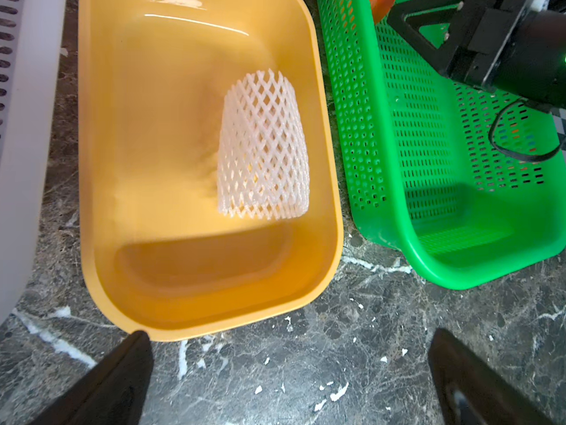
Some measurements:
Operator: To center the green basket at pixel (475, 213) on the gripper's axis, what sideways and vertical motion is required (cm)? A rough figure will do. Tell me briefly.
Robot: Move 24 centimetres to the right and 12 centimetres down.
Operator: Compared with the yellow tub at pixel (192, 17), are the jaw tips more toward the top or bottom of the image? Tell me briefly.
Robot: The jaw tips are closer to the bottom edge than the yellow tub at pixel (192, 17).
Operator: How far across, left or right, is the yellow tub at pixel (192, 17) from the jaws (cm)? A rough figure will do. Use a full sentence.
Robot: The lateral move that lines the hand up with the yellow tub at pixel (192, 17) is 8 centimetres to the left.
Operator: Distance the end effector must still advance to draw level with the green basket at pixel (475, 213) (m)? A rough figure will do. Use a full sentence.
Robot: Along where the gripper points, the separation between its tips and the green basket at pixel (475, 213) is 0.25 metres.
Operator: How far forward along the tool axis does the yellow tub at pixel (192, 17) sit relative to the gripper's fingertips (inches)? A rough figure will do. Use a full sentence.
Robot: Along the tool axis, the yellow tub at pixel (192, 17) sits beyond the tool tip by 9 inches.
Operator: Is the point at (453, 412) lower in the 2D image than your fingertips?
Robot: Yes.
